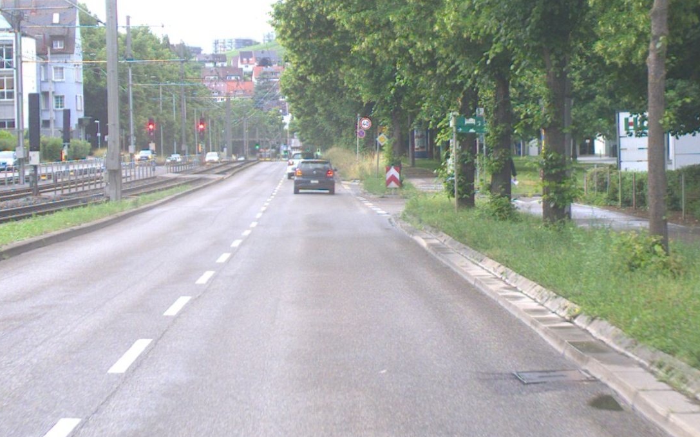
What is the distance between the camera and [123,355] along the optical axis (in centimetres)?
1727

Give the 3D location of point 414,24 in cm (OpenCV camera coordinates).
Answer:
(123, -366, 4198)

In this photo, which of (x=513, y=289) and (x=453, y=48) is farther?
(x=453, y=48)

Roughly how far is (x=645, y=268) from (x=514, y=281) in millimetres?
2441

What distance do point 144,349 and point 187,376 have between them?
88.5 inches

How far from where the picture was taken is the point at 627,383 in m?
14.8

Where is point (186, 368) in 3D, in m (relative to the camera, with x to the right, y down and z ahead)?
(-1.20, 1.09, 16.17)

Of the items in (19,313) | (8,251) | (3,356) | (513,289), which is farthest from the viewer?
(8,251)

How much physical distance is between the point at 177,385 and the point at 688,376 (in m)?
3.47

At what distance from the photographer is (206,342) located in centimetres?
1861

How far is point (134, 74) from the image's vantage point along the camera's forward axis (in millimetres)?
63383

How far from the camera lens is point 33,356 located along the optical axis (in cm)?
1726

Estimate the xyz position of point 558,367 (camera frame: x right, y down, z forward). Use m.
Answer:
(1.55, 1.10, 16.36)

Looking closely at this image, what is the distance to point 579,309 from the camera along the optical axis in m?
20.5

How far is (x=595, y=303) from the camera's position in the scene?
20.3 meters

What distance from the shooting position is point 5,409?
44.2 feet

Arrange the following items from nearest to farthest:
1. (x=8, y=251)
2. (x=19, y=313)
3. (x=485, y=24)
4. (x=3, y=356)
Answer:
1. (x=3, y=356)
2. (x=19, y=313)
3. (x=8, y=251)
4. (x=485, y=24)

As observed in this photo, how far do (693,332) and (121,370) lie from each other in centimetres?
418

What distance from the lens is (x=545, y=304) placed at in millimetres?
21881

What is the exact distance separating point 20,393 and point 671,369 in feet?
14.1

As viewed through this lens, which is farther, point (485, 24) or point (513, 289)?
point (485, 24)

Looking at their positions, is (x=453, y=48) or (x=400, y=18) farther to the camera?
(x=453, y=48)

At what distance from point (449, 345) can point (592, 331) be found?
1185 mm
